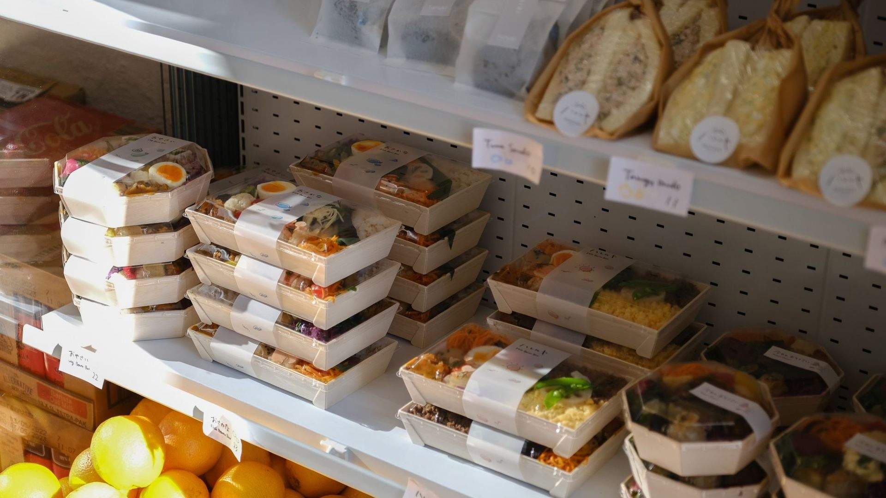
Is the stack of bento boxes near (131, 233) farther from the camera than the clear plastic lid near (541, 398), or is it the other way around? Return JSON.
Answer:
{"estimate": "stack of bento boxes"}
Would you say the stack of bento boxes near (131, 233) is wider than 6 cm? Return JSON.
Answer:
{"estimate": true}
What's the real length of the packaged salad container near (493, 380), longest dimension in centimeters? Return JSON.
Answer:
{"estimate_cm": 18.6}
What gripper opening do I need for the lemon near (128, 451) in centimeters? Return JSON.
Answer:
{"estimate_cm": 7.2}
